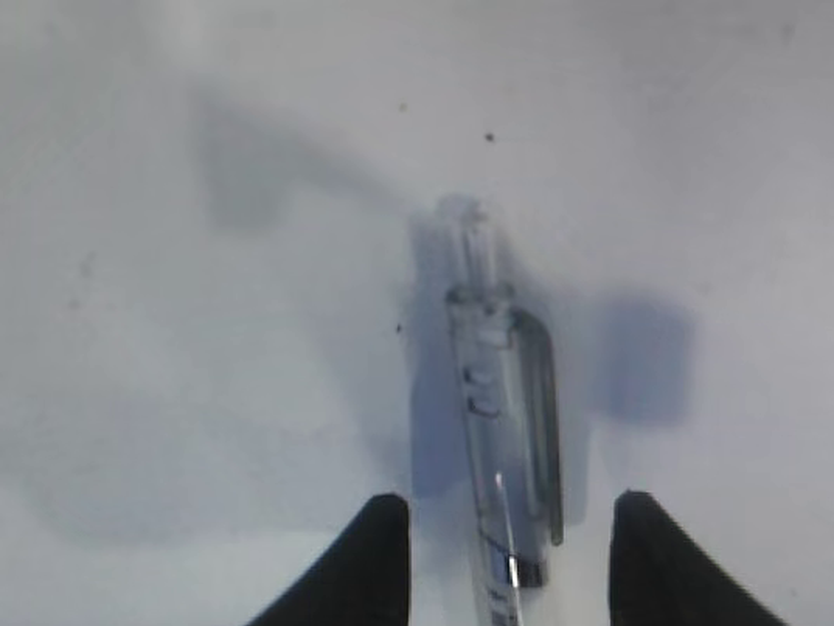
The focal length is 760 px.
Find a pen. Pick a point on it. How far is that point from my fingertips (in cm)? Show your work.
Where the fingertips would meet: pixel (511, 547), depth: about 12.0 cm
Pen: pixel (502, 345), depth: about 11.2 cm
Forward = object depth - fingertip depth = 11.2 - 12.0 = -0.8 cm
Right of the fingertips: about -0.1 cm
Down from the fingertips: about -3.2 cm
Distance = sqrt(forward^2 + right^2 + down^2) = sqrt((-0.8)^2 + (-0.1)^2 + (-3.2)^2) = 3.3 cm
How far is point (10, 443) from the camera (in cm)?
12.5
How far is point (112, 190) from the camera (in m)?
0.112
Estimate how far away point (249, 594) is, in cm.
13.7
